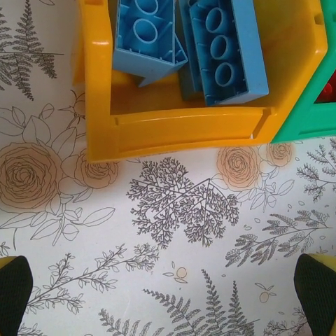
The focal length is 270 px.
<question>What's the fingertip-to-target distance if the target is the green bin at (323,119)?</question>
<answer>0.157m</answer>
